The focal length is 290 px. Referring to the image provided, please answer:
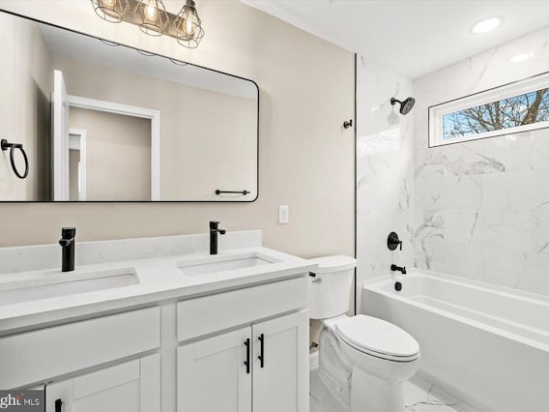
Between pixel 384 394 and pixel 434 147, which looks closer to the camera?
pixel 384 394

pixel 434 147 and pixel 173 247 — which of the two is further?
pixel 434 147

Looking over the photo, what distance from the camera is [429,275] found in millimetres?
2614

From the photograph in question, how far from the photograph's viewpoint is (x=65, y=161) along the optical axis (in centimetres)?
129

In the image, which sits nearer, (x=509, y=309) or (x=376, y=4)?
(x=376, y=4)

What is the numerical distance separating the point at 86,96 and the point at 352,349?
181cm

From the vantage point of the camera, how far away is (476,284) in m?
2.29

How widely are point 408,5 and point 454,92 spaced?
3.56 feet

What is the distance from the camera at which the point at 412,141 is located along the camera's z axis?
2771mm

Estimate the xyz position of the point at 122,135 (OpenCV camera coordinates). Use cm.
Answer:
(-73, -34, 140)

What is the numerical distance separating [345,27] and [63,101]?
5.82 feet

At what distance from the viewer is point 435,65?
2486 mm

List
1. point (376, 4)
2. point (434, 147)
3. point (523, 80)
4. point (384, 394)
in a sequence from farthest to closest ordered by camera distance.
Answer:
point (434, 147) > point (523, 80) > point (376, 4) > point (384, 394)

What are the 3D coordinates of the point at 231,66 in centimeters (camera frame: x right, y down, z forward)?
(-25, -83, 171)

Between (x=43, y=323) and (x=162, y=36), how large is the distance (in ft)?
4.53

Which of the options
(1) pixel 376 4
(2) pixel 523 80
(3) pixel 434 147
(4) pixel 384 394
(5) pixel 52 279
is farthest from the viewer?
(3) pixel 434 147

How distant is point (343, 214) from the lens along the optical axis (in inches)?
87.9

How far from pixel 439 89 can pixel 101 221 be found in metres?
2.87

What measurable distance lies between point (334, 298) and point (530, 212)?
1572 mm

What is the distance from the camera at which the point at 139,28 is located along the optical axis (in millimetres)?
1441

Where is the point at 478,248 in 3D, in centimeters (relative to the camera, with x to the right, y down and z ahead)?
(169, 35, 228)

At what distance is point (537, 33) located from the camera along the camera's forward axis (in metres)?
1.95

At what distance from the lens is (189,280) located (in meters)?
1.05
